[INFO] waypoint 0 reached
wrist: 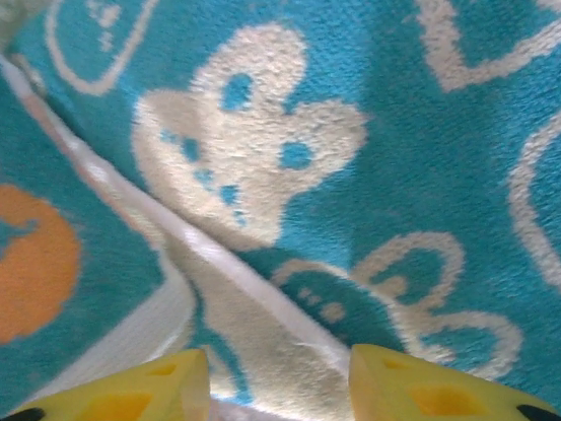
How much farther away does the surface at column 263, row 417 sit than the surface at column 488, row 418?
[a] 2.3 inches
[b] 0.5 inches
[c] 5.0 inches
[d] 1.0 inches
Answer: a
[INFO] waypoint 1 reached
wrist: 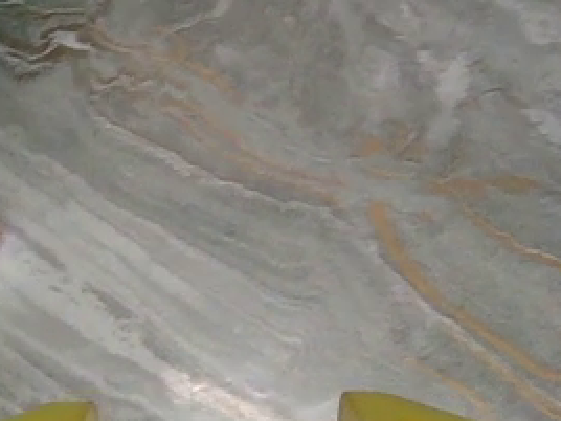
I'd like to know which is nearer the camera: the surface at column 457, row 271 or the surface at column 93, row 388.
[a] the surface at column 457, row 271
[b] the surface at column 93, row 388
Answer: a
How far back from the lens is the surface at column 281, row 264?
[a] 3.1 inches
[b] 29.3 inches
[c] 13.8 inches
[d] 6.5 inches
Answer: d
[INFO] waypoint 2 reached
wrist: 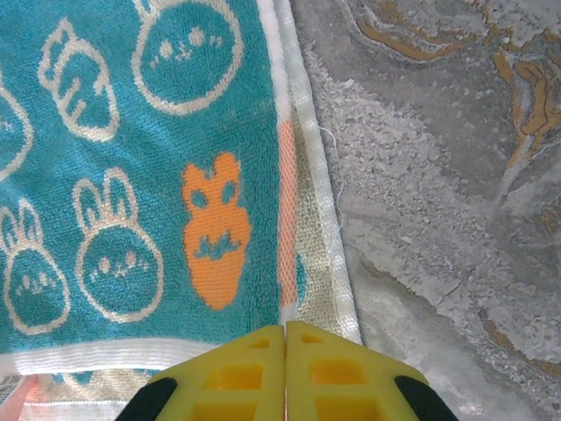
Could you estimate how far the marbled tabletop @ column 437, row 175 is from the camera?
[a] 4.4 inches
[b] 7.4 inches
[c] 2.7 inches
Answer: a
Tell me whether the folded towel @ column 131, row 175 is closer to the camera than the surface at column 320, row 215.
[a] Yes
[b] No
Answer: b
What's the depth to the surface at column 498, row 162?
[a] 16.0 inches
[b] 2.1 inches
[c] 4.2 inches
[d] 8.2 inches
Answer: c
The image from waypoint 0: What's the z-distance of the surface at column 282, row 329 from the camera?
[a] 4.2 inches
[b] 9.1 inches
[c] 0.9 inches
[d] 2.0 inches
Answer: a
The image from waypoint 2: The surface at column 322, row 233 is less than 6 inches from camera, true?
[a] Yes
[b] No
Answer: a
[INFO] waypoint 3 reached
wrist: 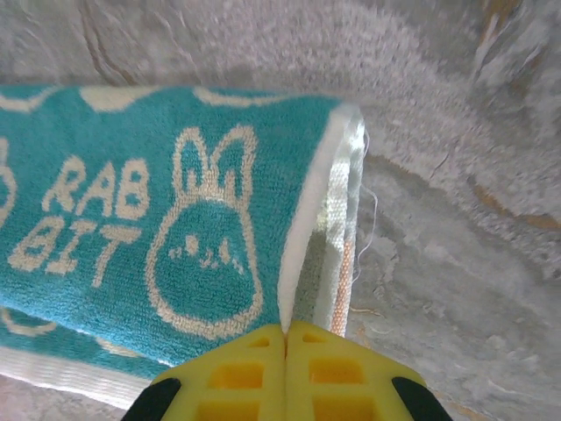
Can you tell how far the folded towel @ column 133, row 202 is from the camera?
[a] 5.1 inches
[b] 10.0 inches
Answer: a
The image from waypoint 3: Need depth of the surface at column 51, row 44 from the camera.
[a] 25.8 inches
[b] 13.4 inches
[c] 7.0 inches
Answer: c
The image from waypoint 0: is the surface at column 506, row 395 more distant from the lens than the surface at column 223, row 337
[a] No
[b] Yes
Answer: a
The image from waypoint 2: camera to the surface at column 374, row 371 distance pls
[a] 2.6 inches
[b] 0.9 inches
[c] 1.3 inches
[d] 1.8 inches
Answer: a
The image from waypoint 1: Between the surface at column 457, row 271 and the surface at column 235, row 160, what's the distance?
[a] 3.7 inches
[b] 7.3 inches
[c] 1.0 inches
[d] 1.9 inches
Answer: d
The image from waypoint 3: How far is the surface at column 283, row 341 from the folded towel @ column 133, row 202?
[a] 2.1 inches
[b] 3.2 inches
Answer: b
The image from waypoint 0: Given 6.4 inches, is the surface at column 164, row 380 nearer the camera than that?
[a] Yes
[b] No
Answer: a
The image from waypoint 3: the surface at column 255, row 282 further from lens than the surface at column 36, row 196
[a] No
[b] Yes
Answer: a
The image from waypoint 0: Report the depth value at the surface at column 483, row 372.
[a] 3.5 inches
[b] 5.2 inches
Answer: a
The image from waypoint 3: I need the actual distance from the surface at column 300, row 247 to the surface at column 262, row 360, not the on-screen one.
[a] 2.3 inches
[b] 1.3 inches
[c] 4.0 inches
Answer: b
